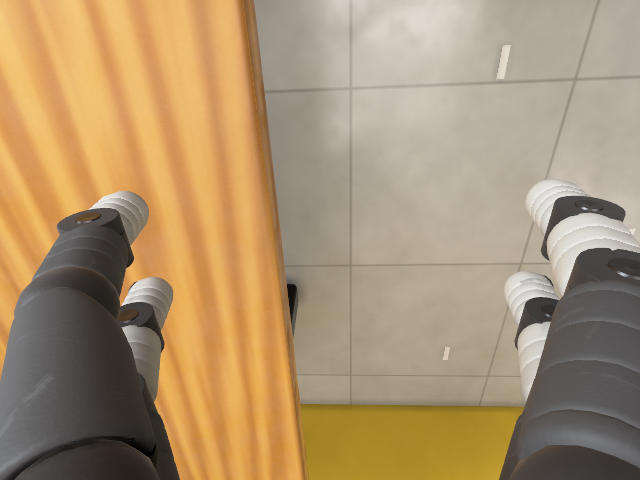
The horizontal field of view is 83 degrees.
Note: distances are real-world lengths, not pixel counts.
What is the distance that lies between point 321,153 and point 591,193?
0.85m

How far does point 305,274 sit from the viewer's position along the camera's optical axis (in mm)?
1341

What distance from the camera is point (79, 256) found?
0.278 feet

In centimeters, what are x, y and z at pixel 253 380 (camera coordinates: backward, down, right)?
(-47.8, 18.6, -8.8)

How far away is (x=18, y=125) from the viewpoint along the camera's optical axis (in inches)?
12.39

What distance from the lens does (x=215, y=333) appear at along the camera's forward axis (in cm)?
43.6

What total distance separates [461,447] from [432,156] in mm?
1244

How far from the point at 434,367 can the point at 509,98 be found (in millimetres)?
1105

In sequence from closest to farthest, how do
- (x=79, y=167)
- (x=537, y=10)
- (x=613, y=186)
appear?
1. (x=79, y=167)
2. (x=537, y=10)
3. (x=613, y=186)

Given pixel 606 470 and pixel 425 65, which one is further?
pixel 425 65

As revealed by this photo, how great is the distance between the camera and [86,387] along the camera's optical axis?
5.1 centimetres

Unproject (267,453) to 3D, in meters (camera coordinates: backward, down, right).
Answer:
(-0.568, 0.336, -0.083)

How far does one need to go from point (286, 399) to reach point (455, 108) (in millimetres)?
897

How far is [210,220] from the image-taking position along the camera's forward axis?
0.35m

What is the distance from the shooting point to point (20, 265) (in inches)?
15.55

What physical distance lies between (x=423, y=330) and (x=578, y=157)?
80.4 cm

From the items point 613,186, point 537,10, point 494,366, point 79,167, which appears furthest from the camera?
point 494,366

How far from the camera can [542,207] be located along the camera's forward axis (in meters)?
0.11

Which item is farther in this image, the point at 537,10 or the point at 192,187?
the point at 537,10

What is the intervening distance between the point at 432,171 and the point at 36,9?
3.332 ft

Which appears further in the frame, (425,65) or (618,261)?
(425,65)

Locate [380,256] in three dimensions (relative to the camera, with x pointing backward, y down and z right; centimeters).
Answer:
(-128.6, 5.9, 21.5)

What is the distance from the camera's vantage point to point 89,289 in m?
0.08
